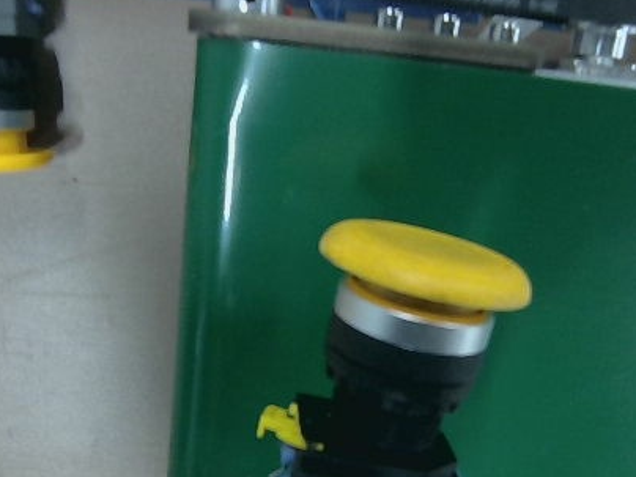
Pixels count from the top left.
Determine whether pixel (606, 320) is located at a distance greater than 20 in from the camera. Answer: no
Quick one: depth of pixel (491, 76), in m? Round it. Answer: ~0.17 m
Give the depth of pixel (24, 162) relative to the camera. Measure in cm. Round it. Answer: ~21 cm
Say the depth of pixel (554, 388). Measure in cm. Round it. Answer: ~20 cm
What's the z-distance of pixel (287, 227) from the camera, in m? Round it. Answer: ~0.18 m
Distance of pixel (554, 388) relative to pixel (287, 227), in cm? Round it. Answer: ~9 cm
